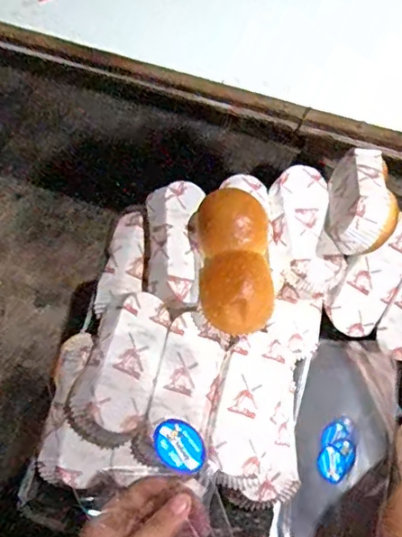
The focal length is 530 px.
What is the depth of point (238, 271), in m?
0.50
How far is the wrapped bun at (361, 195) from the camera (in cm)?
57.4
